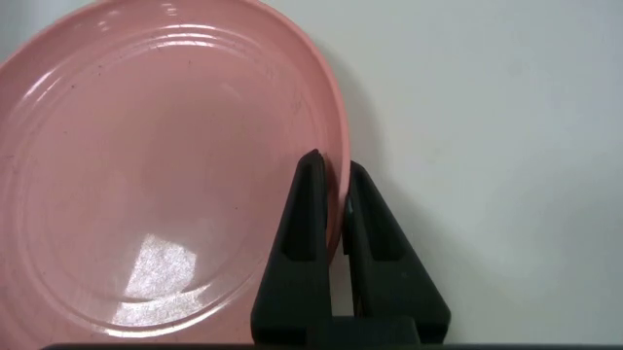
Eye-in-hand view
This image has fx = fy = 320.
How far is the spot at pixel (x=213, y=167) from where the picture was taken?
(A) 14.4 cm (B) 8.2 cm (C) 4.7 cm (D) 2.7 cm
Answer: A
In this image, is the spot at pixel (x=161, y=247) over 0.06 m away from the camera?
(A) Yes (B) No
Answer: A
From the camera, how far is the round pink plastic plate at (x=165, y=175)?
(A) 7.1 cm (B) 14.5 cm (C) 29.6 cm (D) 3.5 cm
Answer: B
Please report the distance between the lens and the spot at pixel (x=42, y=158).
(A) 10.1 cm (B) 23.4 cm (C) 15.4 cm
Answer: C
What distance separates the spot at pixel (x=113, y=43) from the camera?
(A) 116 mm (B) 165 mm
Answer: B
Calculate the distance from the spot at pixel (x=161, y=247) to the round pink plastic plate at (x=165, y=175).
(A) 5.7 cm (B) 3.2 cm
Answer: B
